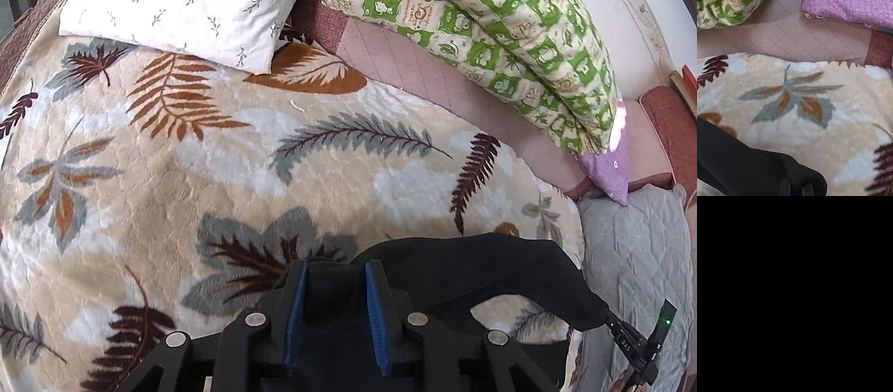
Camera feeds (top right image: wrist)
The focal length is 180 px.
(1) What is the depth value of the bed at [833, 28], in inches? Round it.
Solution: 13 inches.
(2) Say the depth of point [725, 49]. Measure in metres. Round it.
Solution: 0.40 metres.
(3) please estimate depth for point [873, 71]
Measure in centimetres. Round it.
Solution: 35 centimetres.
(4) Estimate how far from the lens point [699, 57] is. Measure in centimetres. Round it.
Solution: 42 centimetres.
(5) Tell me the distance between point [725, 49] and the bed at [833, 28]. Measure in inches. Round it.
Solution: 9 inches.
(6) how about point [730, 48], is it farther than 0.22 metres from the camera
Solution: Yes.
